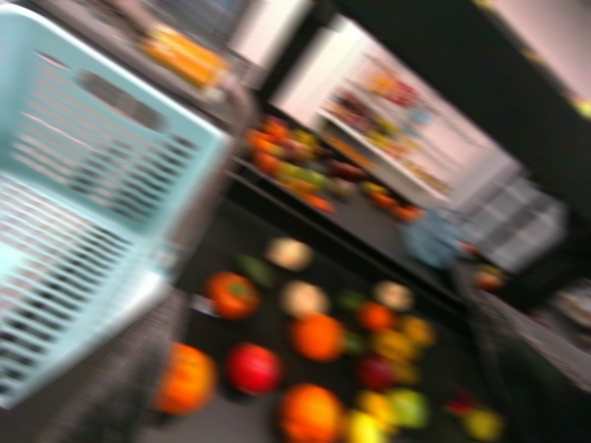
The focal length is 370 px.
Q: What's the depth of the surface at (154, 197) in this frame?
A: 50.9 cm
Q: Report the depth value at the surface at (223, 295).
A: 69.9 cm
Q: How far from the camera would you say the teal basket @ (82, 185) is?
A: 49.1 cm
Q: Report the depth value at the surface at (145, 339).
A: 8.0 cm
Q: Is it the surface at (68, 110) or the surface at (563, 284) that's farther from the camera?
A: the surface at (563, 284)
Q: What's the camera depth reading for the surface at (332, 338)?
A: 76.4 cm
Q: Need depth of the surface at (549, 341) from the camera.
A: 7.8 cm
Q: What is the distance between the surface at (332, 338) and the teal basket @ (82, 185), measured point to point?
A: 53.8 cm
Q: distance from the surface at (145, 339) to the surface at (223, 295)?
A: 63.6 cm
